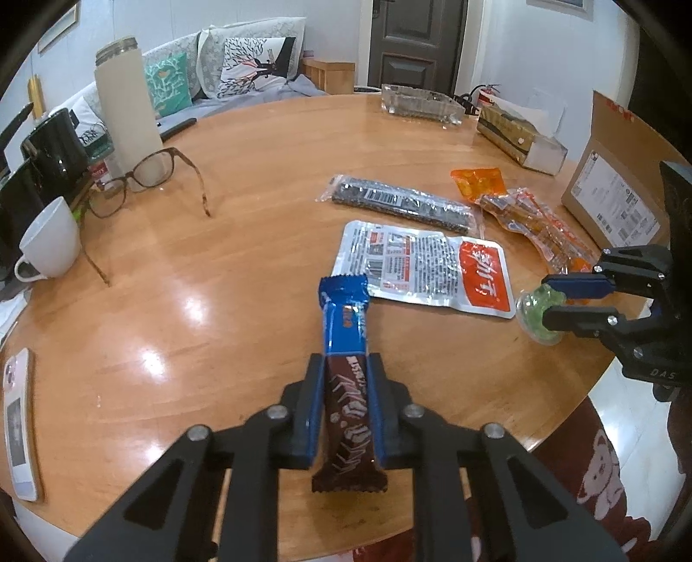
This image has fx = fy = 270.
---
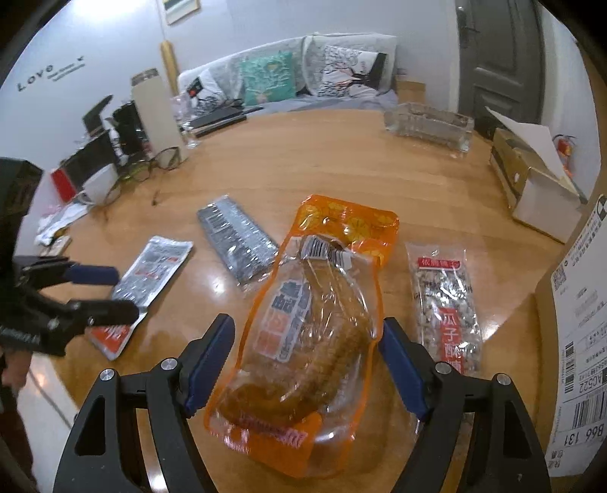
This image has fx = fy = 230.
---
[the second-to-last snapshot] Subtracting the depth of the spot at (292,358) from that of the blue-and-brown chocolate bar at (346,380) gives -2.6 cm.
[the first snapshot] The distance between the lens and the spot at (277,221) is 20.1 cm.
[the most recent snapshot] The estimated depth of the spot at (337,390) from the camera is 9.1 cm.
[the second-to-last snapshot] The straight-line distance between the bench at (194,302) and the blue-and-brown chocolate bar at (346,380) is 11.2 cm.
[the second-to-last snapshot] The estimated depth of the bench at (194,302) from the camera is 15.3 cm.
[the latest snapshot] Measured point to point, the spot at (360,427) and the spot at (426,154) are 33.1 cm apart.
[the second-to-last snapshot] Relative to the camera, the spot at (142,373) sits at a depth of 12.1 cm.
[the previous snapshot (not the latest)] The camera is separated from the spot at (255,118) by 38.9 cm.
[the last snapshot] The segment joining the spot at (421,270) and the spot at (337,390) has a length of 9.1 cm.
